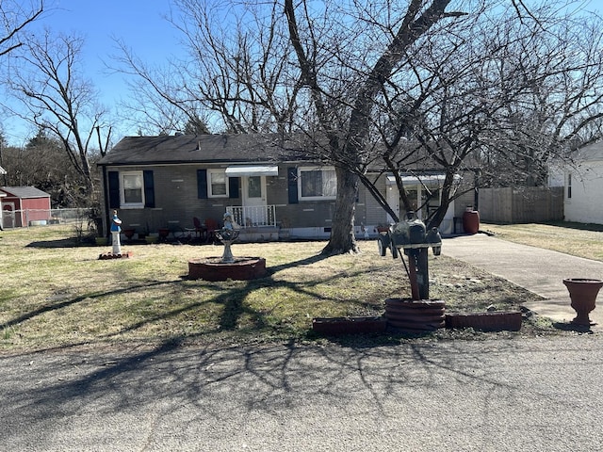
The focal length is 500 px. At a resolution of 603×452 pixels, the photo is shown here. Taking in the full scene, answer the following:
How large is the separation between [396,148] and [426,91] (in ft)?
2.91

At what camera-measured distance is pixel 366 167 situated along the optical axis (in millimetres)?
7141

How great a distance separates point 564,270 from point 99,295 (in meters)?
8.35

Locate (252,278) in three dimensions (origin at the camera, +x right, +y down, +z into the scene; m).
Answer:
(-0.89, 0.94, 9.02)

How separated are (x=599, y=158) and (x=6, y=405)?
23757mm

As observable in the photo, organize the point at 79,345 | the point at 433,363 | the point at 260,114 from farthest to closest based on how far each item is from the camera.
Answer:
the point at 260,114 > the point at 79,345 > the point at 433,363

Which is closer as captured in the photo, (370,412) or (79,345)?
(370,412)

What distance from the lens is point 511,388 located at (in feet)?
12.9

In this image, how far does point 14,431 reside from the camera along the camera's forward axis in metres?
3.36

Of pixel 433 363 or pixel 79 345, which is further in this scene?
pixel 79 345

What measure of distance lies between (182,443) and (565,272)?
27.6 feet

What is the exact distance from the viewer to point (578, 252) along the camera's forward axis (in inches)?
487

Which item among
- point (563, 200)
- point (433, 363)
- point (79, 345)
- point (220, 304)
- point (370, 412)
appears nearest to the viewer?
point (370, 412)

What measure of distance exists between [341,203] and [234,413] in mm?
8733

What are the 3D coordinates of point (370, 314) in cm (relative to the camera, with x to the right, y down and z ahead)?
(91, 116, 657)

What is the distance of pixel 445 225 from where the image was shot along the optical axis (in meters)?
17.8

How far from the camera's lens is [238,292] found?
7.79 metres

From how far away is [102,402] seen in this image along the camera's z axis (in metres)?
3.82

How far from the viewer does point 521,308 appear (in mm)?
6562

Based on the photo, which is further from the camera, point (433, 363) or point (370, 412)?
point (433, 363)

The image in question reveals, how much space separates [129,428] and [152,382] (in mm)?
853

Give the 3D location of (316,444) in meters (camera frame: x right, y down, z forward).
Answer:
(0.09, 1.36, 3.11)

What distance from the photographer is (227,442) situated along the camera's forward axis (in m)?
3.16
